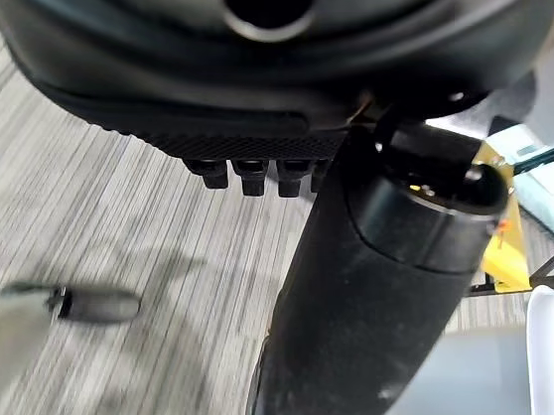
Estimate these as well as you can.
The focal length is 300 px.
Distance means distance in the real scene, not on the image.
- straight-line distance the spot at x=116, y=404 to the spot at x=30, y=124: 0.507m.
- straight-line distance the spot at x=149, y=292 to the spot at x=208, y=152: 0.531m.
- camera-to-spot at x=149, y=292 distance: 0.551m.
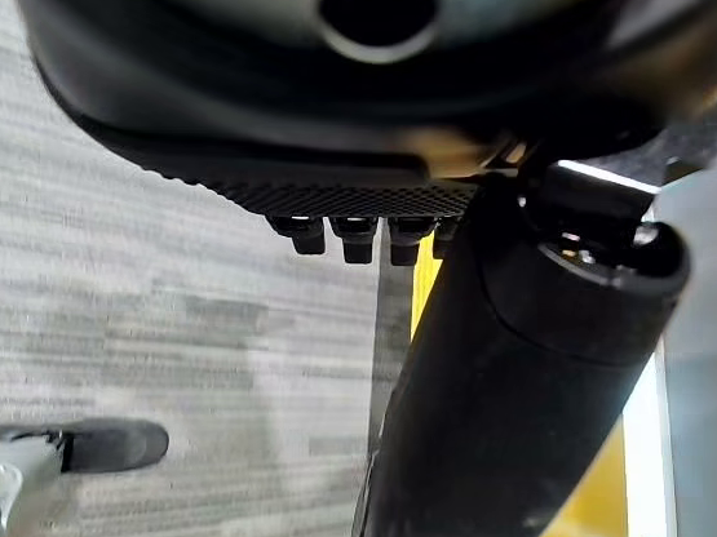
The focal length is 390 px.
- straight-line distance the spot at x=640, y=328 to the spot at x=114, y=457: 0.632m.
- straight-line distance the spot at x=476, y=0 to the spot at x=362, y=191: 0.053m.
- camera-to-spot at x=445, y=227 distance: 0.143m.
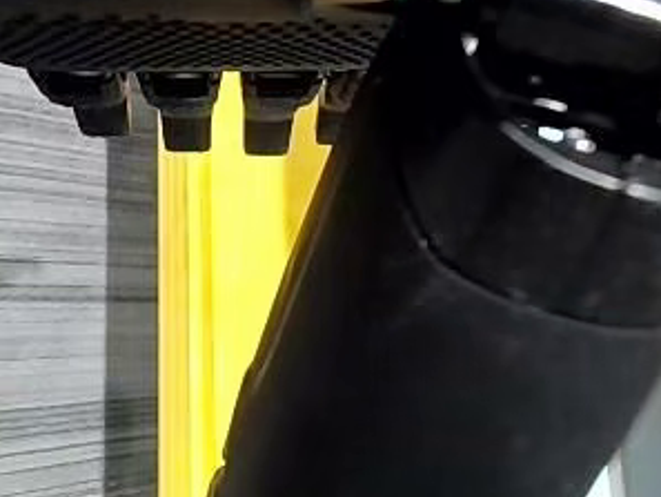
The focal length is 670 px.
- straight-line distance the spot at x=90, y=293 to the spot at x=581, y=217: 0.656m.
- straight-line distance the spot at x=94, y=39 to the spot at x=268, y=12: 0.026m.
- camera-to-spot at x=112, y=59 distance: 0.094m.
